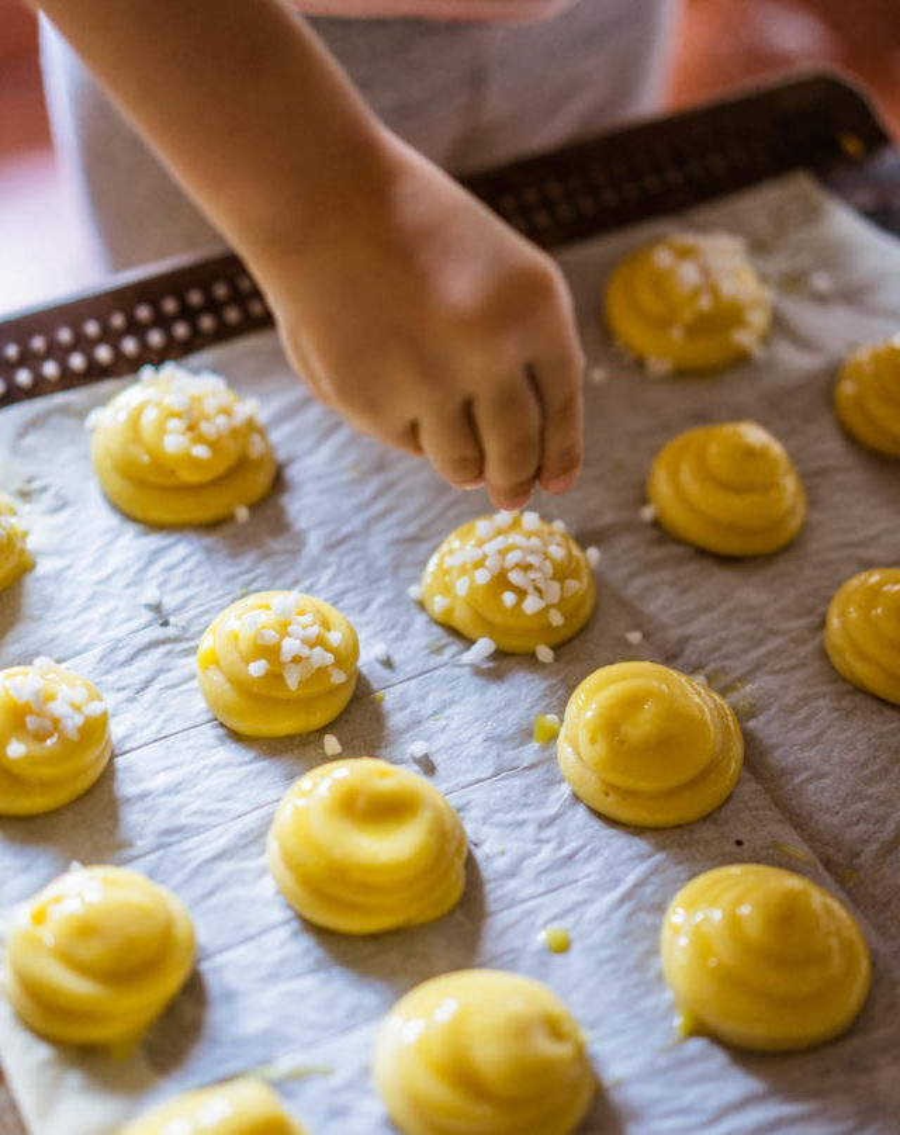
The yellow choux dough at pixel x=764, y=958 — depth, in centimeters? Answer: The yellow choux dough at pixel x=764, y=958 sits about 35.5 cm away.
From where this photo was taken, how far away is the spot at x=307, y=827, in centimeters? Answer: About 36.8 cm.
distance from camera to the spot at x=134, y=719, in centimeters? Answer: Roughly 40.1 cm.
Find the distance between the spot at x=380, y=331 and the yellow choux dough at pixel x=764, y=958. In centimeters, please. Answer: It's about 14.3 cm.
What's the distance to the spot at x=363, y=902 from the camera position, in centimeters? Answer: That's 36.2 cm.
